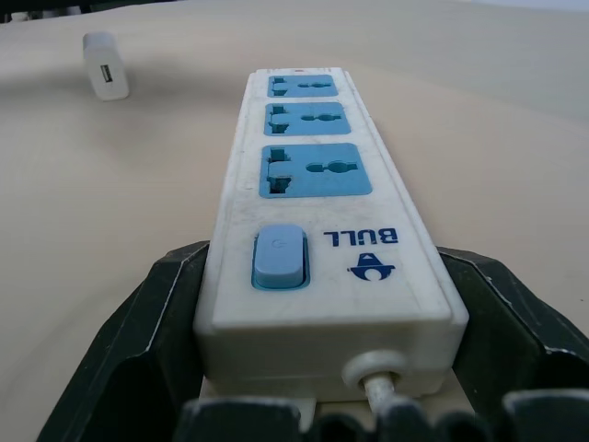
Prompt: For my lab report, what is the width of the blue switch in centimeters? Roughly is fine.
Response: 1 centimeter.

Prompt: between the white charger and the blue switch which is further from camera
Response: The white charger.

